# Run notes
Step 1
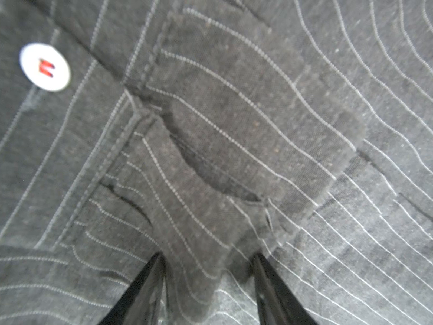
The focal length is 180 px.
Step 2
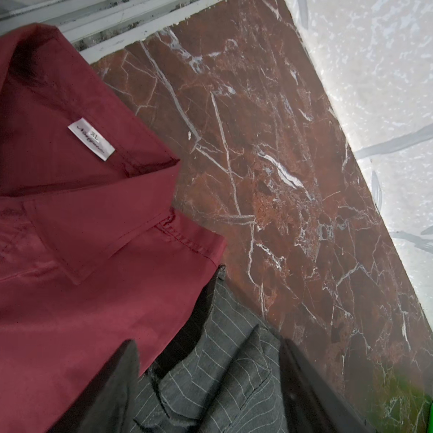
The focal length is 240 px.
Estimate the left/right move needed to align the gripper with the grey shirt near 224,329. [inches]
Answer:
right 0.6
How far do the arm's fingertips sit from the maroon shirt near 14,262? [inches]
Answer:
5.5
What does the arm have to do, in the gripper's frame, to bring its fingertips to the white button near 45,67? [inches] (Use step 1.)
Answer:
left 2.2, up 3.4, forward 0.5
